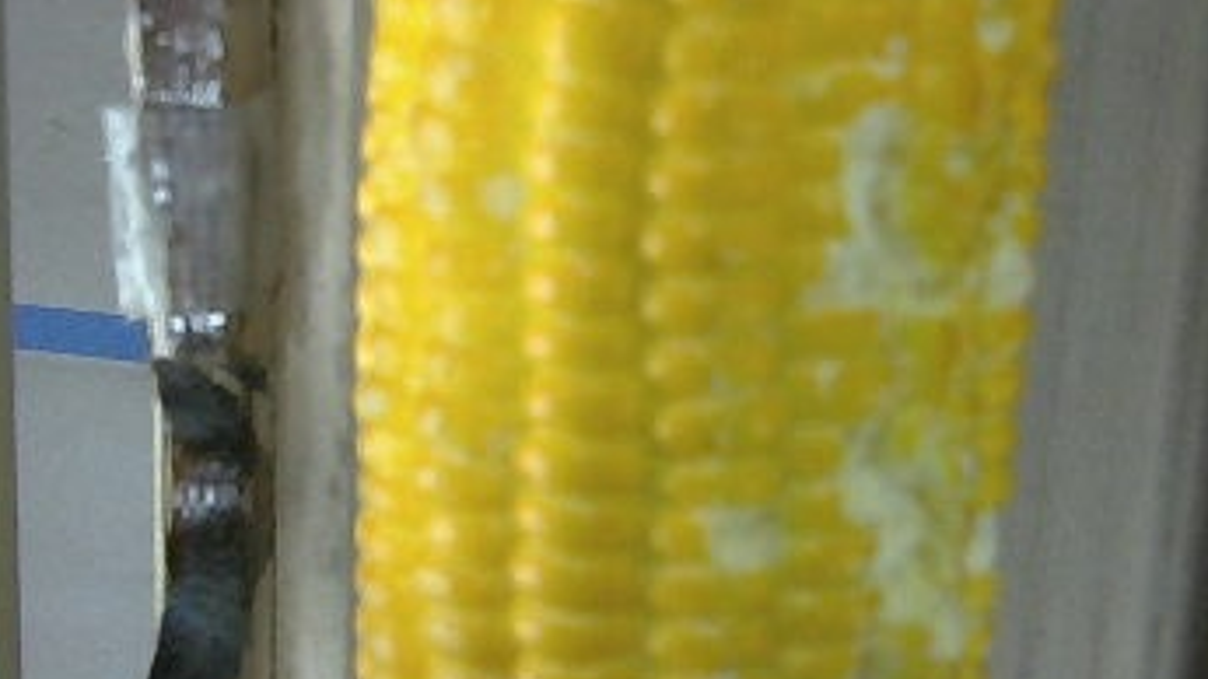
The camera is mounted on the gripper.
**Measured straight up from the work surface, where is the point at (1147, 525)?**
Its height is 6.7 in.

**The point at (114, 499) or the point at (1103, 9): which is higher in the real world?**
The point at (1103, 9) is higher.

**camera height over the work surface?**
It's 13.6 in up.

